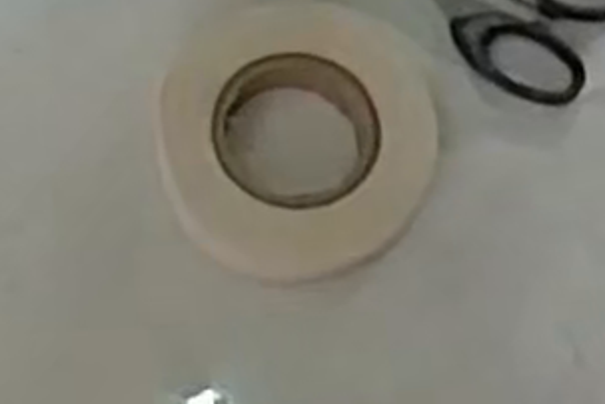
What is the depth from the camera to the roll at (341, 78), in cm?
52.8
